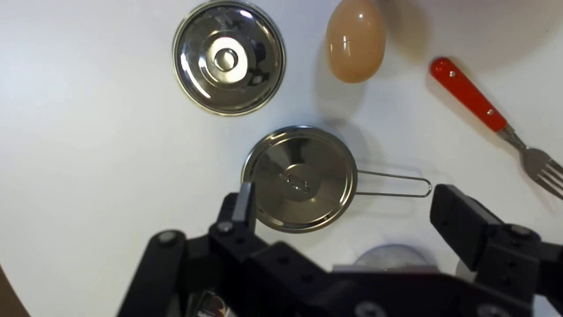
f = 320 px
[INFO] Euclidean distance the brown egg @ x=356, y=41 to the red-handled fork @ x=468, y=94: 0.117 m.
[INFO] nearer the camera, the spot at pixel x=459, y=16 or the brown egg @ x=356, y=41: The brown egg @ x=356, y=41.
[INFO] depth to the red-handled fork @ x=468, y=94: 0.270 m.
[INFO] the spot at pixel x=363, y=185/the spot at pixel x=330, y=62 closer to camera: The spot at pixel x=330, y=62.
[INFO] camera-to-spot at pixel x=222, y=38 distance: 0.260 m.
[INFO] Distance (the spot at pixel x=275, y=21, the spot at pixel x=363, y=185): 0.166 m.
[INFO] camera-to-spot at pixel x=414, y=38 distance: 0.264 m.
